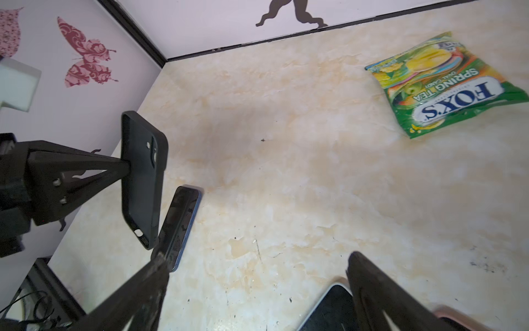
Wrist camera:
If you stood in front of the camera looking at it, would the phone be on your left?
Answer:
No
A stop to keep the phone from being dragged toward the gripper should go on which side of the phone, left or right, in the camera's view?
Answer:
Right
